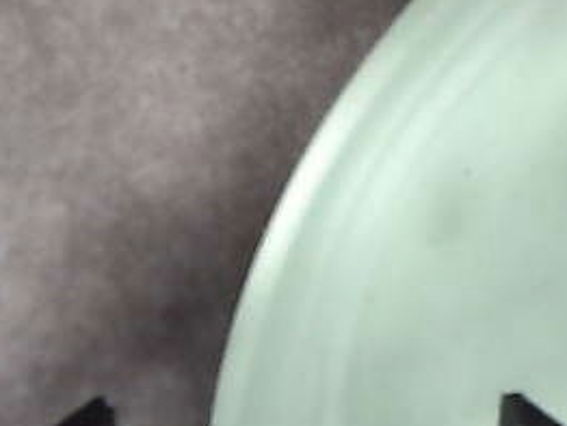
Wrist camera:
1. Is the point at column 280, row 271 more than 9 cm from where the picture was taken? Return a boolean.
true
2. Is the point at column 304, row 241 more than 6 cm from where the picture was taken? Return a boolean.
true
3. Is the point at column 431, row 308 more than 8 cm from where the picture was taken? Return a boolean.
true
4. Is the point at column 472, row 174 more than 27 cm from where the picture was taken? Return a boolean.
false
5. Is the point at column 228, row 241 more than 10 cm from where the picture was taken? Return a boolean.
true
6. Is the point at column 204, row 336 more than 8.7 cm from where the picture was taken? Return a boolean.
true
